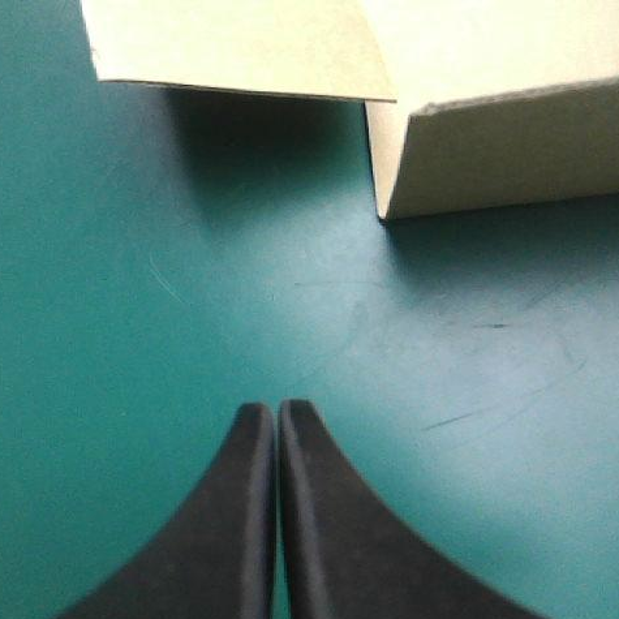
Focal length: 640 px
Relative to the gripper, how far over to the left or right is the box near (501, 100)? Seen from the wrist camera, the box near (501, 100) is offset from the fingertips by 47 mm right.
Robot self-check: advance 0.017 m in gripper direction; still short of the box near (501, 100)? Yep
